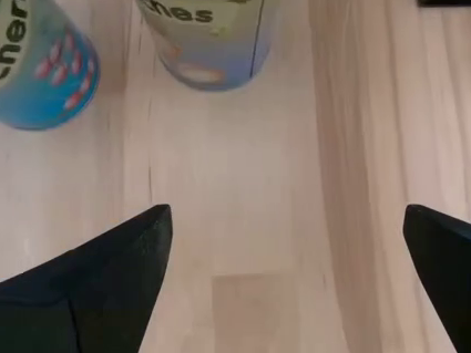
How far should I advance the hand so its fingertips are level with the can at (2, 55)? 3.7cm
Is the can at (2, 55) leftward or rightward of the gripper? left
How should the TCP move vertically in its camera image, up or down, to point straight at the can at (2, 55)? up
